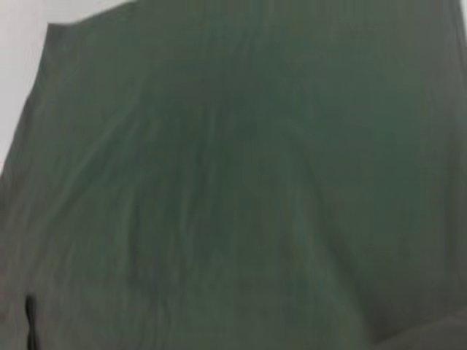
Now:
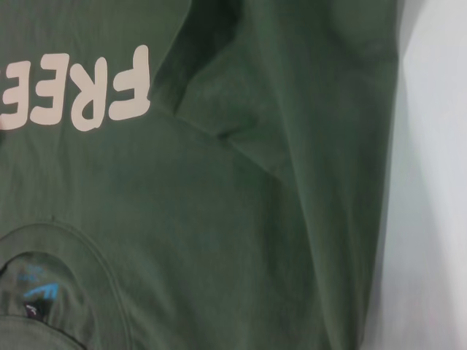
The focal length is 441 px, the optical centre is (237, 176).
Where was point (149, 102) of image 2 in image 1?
out of view
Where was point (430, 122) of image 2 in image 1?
out of view
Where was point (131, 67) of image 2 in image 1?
out of view
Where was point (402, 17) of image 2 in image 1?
out of view
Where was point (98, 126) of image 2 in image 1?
out of view
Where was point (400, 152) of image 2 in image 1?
out of view
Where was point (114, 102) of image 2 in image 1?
out of view
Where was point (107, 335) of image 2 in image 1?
out of view
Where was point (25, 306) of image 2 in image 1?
out of view
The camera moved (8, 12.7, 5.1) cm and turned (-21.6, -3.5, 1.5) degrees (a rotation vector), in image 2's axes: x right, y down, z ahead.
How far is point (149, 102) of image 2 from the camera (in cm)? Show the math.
Match in image 1: out of view, so can't triangulate
Depth ≈ 28.3 cm
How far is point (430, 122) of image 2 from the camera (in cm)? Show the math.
Match in image 1: out of view, so can't triangulate
Depth ≈ 20.6 cm
